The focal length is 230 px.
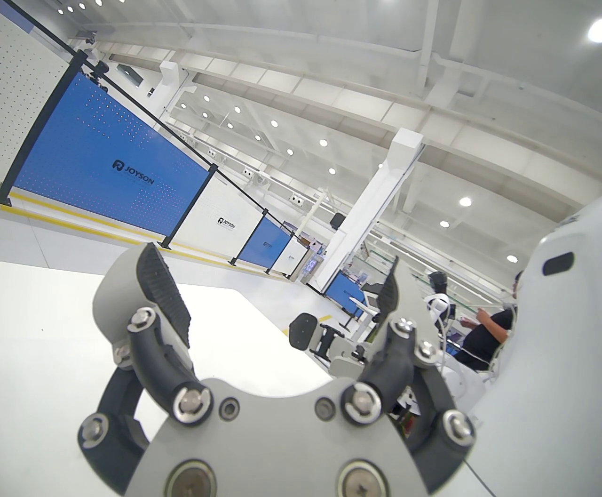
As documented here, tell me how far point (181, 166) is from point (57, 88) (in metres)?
1.098

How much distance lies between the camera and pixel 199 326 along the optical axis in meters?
0.552

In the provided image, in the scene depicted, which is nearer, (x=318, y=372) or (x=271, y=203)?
(x=318, y=372)

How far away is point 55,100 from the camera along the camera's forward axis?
1.330 meters

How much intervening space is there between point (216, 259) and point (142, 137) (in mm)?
1943

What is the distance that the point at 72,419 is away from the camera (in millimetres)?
223

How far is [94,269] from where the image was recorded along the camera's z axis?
1449 mm

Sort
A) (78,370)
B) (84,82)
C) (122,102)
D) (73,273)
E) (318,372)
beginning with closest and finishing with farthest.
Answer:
(78,370), (73,273), (318,372), (84,82), (122,102)

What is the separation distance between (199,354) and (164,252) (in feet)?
7.445

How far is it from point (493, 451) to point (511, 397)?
2.53 inches

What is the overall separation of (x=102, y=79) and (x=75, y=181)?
78.5 cm

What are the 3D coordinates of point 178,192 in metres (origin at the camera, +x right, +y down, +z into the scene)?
(-1.167, -0.636, 2.435)

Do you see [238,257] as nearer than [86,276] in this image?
No

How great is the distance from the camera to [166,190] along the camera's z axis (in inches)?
91.23

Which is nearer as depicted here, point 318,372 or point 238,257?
point 318,372

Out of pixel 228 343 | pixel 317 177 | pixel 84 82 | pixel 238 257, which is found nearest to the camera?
pixel 228 343

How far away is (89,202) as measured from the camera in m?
1.828

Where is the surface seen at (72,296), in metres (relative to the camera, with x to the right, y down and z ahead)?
(-0.382, 0.082, 0.382)

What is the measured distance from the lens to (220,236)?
132.32 inches

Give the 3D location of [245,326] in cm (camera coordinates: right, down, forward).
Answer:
(-12.6, 23.9, 71.0)

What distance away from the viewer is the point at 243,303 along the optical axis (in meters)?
0.877

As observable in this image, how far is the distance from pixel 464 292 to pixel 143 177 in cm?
687.2

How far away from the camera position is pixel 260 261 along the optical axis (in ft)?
15.246
